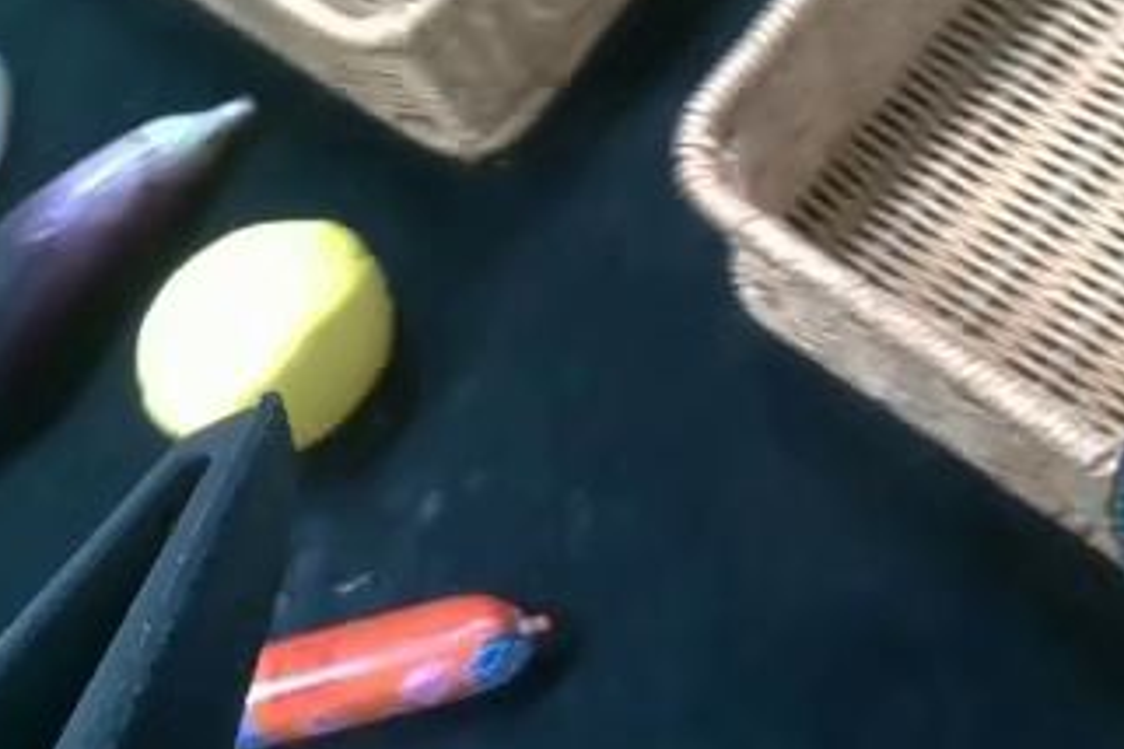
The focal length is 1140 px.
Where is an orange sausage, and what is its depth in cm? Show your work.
Pixel: (365, 670)
Edge pixels: (377, 619), (400, 711)
Span in the image = √((400 - 377)² + (711 - 619)²) = 95 px
Real span ≈ 2.7 cm
Depth = focal length × real span / span in the image = 1140 × 2.7 / 95 = 32.4 cm
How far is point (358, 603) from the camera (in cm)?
36.0
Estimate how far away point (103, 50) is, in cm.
47.3
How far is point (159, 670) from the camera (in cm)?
8.9
